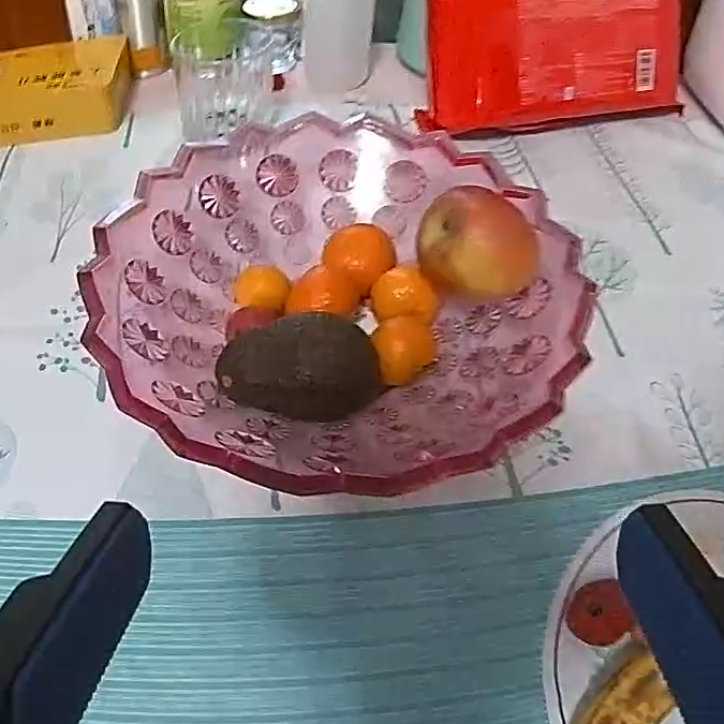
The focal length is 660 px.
**Question:** Let's figure out how wide the avocado is. I need it in m.
**Answer:** around 0.05 m

**Question:** In three-dimensional space, how far apart are the yellow box seen at x=48, y=90 and the avocado seen at x=311, y=366 in m?
**Answer:** around 0.37 m

**Question:** What is the longest dimension of the avocado in m?
**Answer:** around 0.08 m

